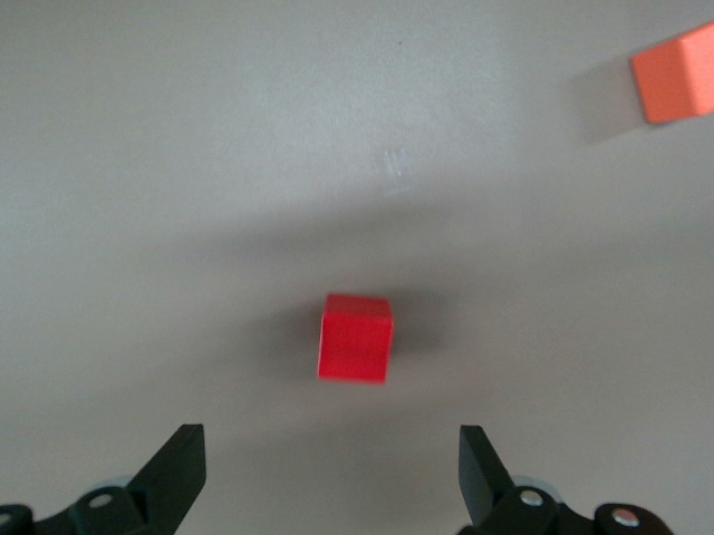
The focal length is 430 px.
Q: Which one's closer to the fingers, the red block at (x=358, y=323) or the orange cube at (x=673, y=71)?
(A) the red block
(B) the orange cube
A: A
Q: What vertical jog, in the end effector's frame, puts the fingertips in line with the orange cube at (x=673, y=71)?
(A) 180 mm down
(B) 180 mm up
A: B
